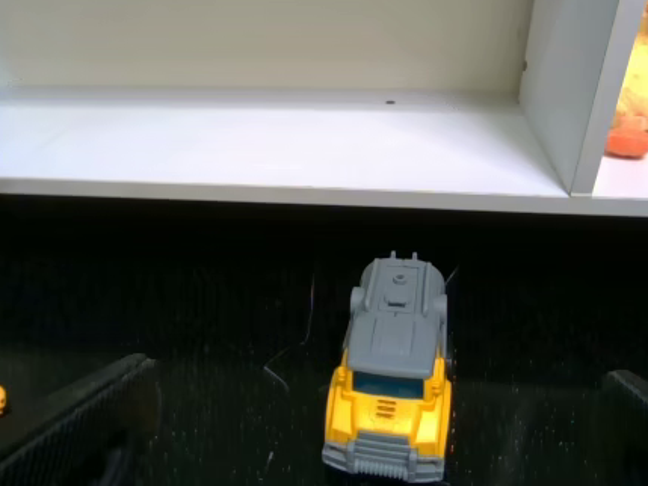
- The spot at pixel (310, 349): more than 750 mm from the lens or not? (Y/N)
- N.
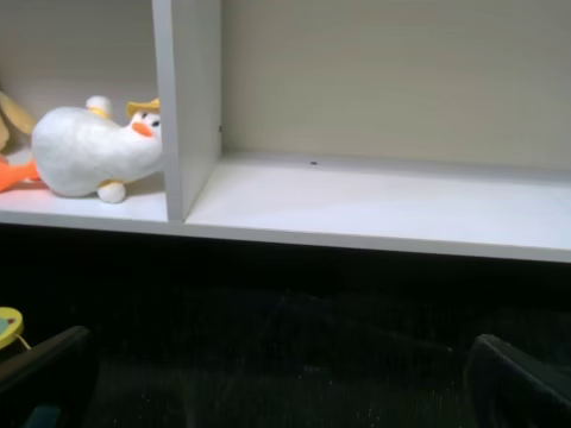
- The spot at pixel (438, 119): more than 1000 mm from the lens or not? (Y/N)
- N.
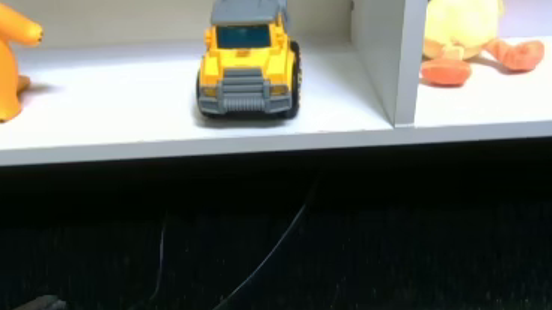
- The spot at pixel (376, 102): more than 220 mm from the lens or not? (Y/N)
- Y.
